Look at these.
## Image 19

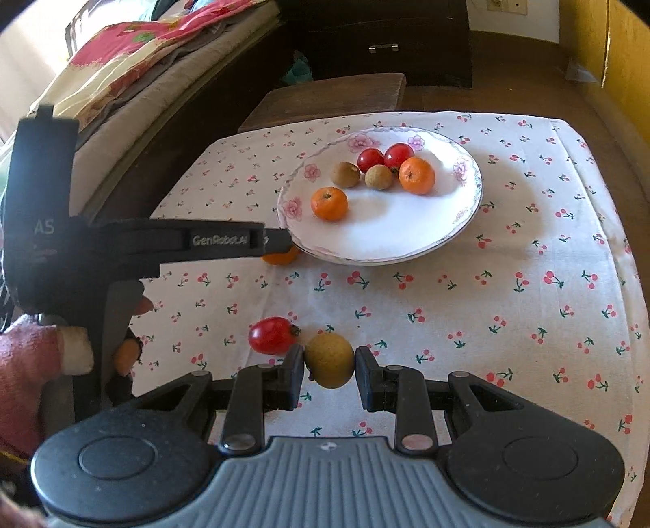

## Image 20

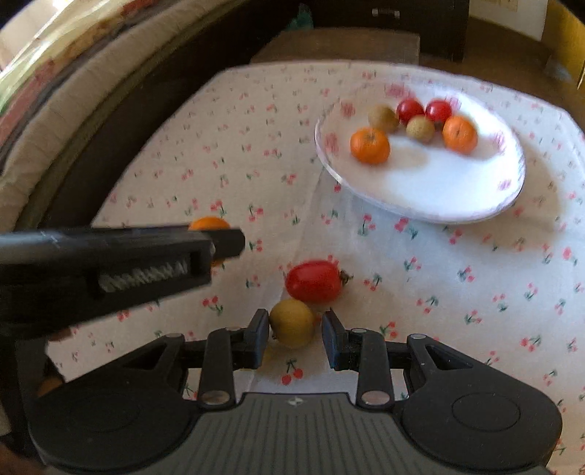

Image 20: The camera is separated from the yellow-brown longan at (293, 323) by 13.7 centimeters.
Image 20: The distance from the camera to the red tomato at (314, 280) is 16.7 centimeters.
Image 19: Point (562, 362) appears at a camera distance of 15.9 centimeters.
